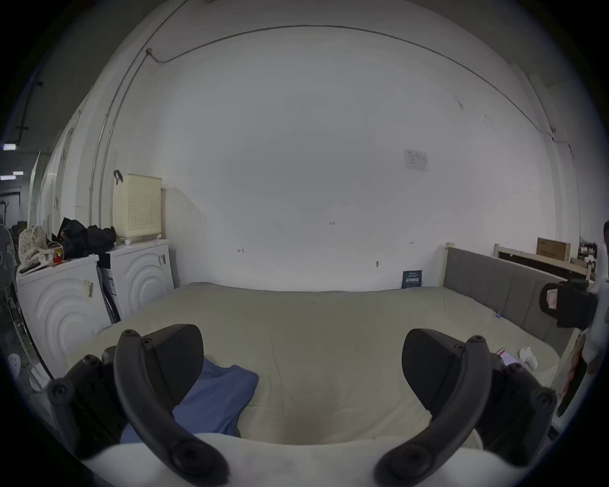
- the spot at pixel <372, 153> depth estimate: 112 centimetres
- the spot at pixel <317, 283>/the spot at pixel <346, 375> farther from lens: the spot at pixel <317, 283>
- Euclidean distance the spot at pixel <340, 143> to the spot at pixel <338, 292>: 103 centimetres
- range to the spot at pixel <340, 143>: 112 centimetres
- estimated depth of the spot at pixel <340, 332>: 70 centimetres
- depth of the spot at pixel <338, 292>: 116 centimetres
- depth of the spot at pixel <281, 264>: 123 centimetres
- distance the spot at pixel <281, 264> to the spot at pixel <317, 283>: 29 centimetres
